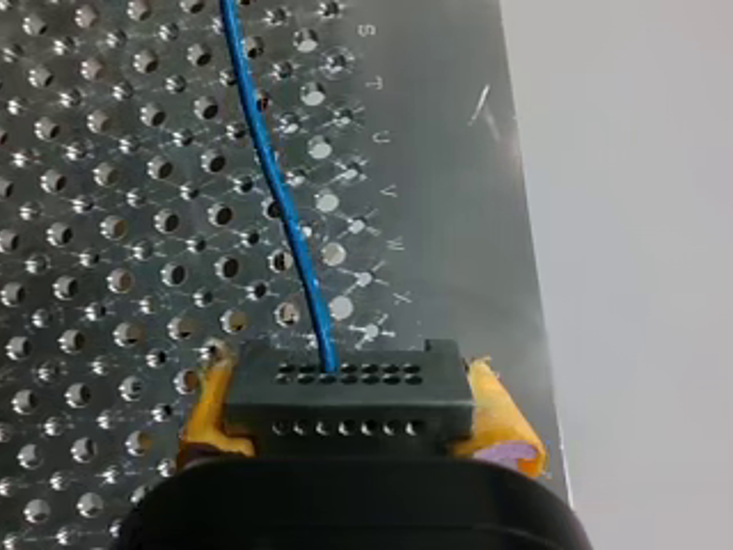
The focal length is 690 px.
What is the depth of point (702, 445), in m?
0.252
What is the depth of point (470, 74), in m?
0.257
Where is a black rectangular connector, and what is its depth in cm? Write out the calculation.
Pixel: (390, 406)
Edges: (227, 397), (470, 397)
Size in the image = 470 − 227 = 243 px
Real size ≈ 4.2 cm
Depth = focal length × real size ÷ size in the image = 690 × 4.2 ÷ 243 = 11.9 cm
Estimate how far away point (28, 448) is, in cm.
25.6
